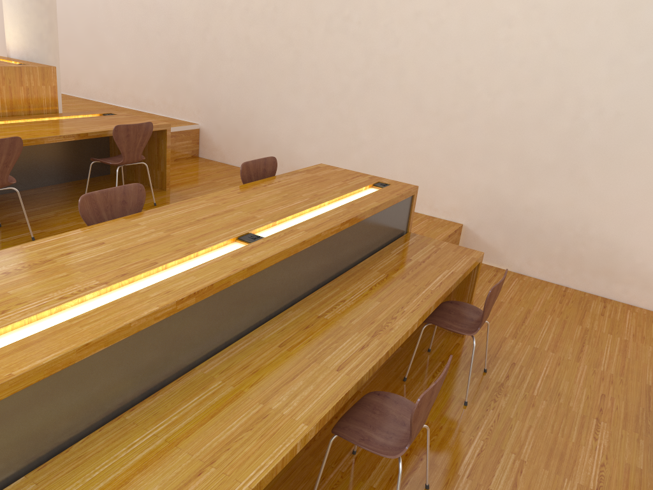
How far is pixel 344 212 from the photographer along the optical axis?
3.03 meters

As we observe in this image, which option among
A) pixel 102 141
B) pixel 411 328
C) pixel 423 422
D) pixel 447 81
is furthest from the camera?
pixel 102 141

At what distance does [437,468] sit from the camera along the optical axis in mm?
2591

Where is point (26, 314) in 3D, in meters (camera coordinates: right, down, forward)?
(-0.91, 0.21, 1.71)

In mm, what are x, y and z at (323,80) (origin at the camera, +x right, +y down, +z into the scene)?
(-28, -1600, 5490)

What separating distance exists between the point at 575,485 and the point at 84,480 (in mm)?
2134

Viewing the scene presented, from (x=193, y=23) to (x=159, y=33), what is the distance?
51cm

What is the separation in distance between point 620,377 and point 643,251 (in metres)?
1.41

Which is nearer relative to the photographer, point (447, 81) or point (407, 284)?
point (407, 284)

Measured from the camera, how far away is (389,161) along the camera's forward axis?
211 inches

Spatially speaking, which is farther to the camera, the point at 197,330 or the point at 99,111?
the point at 99,111

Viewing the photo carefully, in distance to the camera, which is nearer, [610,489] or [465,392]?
[610,489]

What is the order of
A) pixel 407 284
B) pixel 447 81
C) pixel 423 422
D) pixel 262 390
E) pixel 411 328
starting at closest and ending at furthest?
pixel 262 390 < pixel 423 422 < pixel 411 328 < pixel 407 284 < pixel 447 81

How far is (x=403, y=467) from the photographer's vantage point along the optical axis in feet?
8.45

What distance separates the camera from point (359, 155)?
18.1 ft

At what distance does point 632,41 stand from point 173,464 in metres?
4.27

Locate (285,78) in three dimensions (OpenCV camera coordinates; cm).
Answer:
(-41, -168, 569)

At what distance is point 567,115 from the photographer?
4505 mm

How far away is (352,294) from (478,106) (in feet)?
8.95

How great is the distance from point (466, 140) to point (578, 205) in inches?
42.3

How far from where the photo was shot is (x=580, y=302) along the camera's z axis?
180 inches

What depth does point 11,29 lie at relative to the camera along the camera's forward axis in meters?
4.91

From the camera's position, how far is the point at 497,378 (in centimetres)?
336
